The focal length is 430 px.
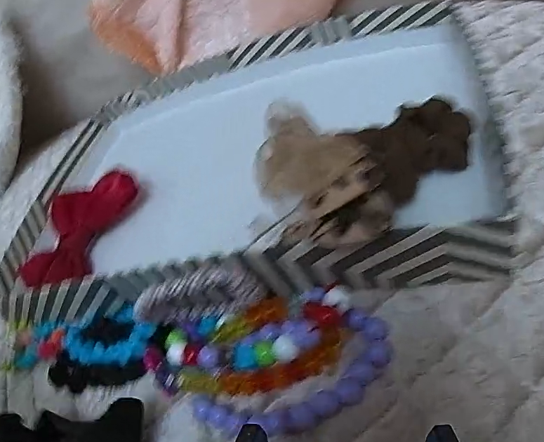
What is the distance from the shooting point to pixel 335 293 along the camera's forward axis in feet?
0.553

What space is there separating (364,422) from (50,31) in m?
0.644

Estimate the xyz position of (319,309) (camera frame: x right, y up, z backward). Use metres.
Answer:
(0.018, -0.033, -0.158)

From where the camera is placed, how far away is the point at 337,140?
6.37 inches

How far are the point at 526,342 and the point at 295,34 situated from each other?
28.0 centimetres

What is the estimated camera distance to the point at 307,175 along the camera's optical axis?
157mm

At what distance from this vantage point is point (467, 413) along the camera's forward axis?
4.74 inches

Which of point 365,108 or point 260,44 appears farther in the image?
point 260,44

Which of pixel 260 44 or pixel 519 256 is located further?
pixel 260 44

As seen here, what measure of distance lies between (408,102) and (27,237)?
29.2 cm

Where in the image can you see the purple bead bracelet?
[328,398]

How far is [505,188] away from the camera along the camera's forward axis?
0.144 m

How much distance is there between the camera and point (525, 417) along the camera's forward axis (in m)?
0.110

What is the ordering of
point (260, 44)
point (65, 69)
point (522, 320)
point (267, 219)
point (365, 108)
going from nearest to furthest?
point (522, 320) < point (267, 219) < point (365, 108) < point (260, 44) < point (65, 69)

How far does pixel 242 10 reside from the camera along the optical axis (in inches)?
16.65

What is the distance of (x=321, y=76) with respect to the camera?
0.318 metres

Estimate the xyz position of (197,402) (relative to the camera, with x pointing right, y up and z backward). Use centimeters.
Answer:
(-3.1, -6.9, -15.8)

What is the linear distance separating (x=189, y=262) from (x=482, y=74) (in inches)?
6.58
